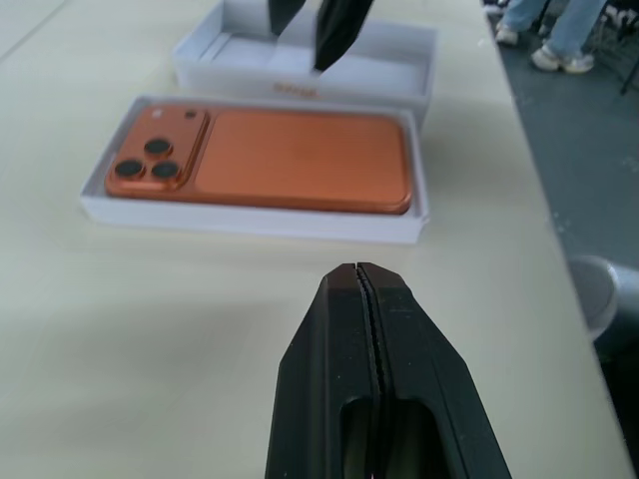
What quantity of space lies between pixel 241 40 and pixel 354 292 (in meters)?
0.32

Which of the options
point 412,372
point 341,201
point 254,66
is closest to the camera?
point 412,372

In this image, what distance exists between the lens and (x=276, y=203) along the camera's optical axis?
7.81 inches

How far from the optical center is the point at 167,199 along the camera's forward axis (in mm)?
198

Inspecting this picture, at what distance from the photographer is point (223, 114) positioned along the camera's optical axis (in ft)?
0.76

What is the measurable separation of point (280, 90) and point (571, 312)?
22.6 centimetres

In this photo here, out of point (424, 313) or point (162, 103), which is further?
point (162, 103)

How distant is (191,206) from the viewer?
0.20m

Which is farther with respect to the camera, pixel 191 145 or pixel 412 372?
pixel 191 145

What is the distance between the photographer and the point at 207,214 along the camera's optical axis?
0.655 feet

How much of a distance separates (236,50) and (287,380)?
319mm

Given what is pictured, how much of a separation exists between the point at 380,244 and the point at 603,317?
0.682ft

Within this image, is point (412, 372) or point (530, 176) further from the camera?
point (530, 176)

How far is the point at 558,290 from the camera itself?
19.8 centimetres

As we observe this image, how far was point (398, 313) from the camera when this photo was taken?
0.07 metres

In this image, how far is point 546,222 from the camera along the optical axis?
0.23m

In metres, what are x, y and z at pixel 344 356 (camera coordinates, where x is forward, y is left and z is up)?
(0.062, -0.004, -0.018)

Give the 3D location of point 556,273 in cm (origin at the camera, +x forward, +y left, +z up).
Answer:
(20.4, -12.4, -1.7)

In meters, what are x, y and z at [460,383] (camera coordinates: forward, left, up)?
(0.061, -0.022, -0.022)

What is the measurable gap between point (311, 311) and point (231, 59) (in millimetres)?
292

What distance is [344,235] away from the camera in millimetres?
203

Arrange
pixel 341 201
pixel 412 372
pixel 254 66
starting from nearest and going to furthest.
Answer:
1. pixel 412 372
2. pixel 341 201
3. pixel 254 66

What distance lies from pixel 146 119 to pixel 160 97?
0.091 ft
